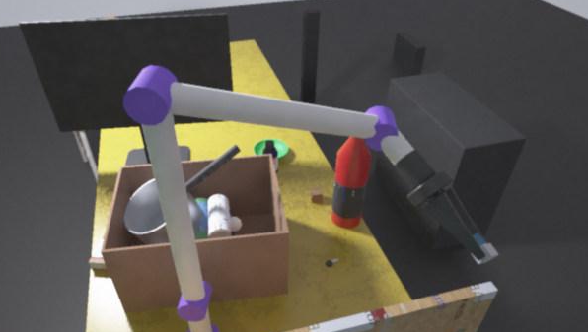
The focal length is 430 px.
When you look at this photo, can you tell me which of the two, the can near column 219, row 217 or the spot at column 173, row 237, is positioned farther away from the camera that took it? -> the can near column 219, row 217
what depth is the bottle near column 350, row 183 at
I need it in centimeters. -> 116.4 cm
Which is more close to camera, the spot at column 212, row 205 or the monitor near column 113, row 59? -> the spot at column 212, row 205
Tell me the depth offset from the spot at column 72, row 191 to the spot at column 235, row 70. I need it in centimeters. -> -43.7 cm
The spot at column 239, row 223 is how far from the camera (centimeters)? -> 108.4 cm
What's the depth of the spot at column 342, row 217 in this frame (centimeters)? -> 124.2 cm
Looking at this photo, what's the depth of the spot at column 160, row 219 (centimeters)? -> 113.9 cm
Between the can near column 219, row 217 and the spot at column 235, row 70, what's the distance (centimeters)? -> 122.5 cm
